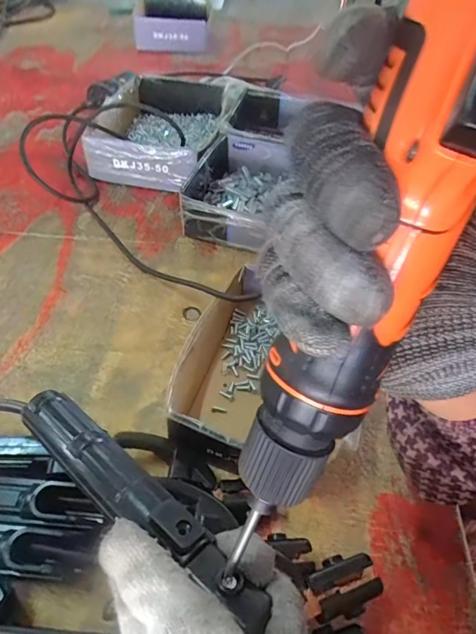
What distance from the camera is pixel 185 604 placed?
0.579 feet

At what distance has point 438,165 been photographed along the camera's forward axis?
9.8 centimetres

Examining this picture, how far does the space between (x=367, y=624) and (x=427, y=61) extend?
0.327 meters

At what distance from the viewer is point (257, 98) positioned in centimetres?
75.8

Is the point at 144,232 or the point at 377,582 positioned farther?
the point at 144,232

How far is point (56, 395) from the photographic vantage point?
0.296 meters

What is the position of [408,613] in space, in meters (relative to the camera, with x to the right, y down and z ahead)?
(0.117, 0.204, 0.288)

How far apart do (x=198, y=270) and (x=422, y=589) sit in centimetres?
37.7

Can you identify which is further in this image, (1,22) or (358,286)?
(1,22)

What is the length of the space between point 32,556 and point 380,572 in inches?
9.62

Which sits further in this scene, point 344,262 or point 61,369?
point 61,369

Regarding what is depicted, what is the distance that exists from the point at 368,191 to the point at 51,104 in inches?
36.50

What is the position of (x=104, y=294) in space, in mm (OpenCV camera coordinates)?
(-152, -25, 479)

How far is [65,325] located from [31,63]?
925 millimetres

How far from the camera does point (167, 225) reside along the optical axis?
0.579m

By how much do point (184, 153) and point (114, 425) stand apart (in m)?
0.396

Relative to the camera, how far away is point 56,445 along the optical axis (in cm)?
26.0

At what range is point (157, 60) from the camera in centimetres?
113.0

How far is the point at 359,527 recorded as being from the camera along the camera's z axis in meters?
0.323

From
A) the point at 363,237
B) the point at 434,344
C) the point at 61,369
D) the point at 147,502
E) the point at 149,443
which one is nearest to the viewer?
the point at 363,237

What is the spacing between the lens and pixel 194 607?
17.5 cm

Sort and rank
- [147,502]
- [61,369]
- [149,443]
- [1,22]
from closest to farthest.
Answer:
1. [147,502]
2. [149,443]
3. [61,369]
4. [1,22]

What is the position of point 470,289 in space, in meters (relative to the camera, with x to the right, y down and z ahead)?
(0.068, -0.008, 0.122)
